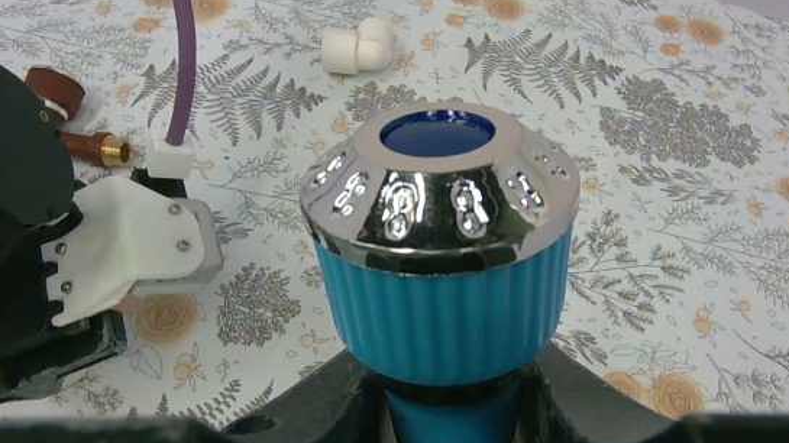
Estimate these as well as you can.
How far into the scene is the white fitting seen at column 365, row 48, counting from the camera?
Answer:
From where the picture was taken, the white fitting seen at column 365, row 48 is about 48.3 cm away.
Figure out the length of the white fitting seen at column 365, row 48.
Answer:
At its longest, the white fitting seen at column 365, row 48 measures roughly 5.9 cm.
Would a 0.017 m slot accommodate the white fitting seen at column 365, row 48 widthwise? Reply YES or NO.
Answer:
NO
